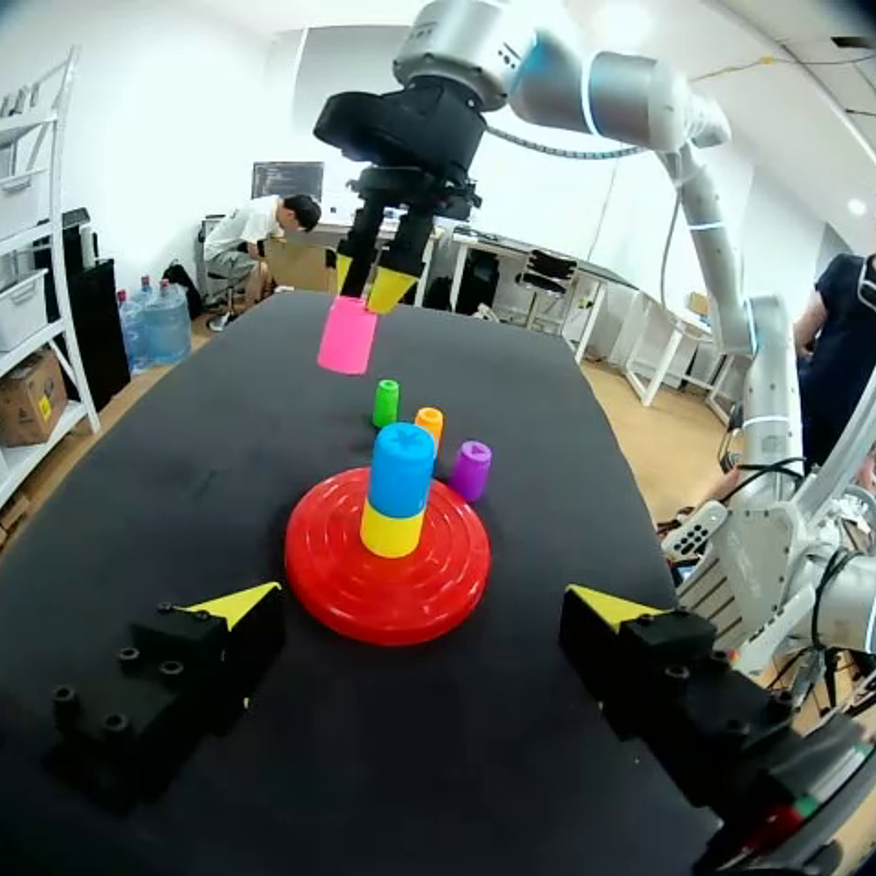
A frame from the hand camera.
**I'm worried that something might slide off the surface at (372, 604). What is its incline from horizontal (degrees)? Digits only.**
6

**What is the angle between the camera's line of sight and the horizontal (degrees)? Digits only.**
35

